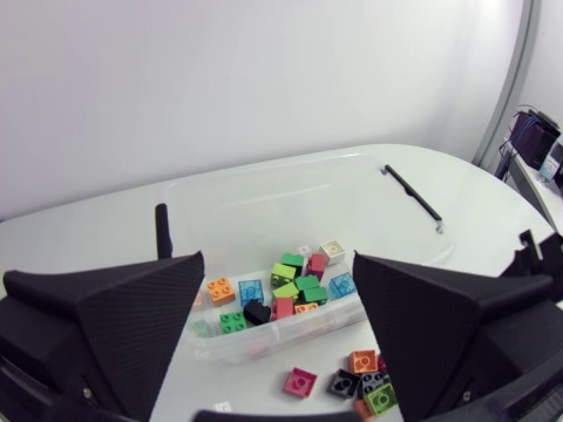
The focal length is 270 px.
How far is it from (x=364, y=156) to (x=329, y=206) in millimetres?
89

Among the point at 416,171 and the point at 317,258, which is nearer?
the point at 317,258

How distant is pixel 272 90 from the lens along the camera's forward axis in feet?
1.726

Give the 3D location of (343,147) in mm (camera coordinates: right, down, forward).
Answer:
(178, -182, 733)

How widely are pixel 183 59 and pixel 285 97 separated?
0.241m

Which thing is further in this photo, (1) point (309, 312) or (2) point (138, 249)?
(2) point (138, 249)

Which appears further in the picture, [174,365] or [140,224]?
[140,224]

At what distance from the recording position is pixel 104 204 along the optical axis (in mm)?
474

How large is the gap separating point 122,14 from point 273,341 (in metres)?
0.497

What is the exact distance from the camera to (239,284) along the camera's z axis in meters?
0.357

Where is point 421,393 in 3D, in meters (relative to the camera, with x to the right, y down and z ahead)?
(0.039, 0.052, 0.054)

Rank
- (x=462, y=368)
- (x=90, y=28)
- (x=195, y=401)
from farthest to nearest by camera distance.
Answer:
(x=90, y=28), (x=195, y=401), (x=462, y=368)

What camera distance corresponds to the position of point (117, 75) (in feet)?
1.185

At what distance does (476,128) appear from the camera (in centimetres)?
103.7

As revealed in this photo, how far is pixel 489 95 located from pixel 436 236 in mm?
1213

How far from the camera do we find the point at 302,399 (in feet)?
0.889

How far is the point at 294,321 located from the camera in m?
0.177

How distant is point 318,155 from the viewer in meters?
0.674

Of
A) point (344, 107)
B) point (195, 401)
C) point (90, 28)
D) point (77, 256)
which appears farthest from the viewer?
point (344, 107)

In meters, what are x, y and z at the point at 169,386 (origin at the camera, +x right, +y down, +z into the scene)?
(-0.139, 0.225, 0.262)

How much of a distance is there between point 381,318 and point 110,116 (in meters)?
0.526

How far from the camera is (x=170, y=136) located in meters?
0.495

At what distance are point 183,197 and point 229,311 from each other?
6.91 inches
